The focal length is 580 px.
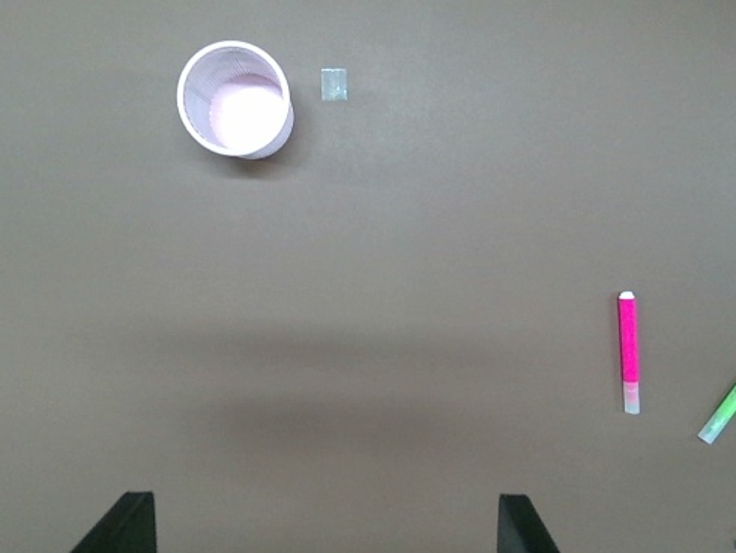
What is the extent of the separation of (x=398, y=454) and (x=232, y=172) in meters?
0.34

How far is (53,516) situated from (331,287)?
1.259ft

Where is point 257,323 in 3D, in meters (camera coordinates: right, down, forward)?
(-0.112, 0.048, 0.590)

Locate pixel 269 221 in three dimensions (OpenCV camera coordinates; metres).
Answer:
(-0.097, -0.054, 0.577)

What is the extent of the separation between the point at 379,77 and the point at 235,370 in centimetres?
32.5

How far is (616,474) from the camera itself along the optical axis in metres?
0.63

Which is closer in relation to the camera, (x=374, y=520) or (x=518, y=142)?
(x=518, y=142)

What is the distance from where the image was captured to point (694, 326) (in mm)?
614

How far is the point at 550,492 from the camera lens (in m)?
0.63

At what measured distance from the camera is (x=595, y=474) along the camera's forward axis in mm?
631

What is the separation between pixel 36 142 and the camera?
555 mm

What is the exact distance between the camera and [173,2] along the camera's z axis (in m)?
0.55

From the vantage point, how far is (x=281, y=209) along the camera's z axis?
57.6 cm

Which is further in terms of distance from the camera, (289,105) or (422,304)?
(422,304)

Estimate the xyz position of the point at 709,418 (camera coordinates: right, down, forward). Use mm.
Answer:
(373, 155, 629)

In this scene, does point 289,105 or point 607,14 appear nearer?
point 289,105

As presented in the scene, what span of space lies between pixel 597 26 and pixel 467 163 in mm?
181

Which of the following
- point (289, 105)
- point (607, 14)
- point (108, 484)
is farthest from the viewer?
point (108, 484)

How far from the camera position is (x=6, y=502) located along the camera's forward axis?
601 millimetres

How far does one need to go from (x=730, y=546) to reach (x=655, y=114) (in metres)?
0.49

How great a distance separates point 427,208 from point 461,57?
0.485 ft

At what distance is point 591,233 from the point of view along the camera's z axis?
1.953 ft

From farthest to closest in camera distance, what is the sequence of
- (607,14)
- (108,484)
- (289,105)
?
1. (108,484)
2. (607,14)
3. (289,105)
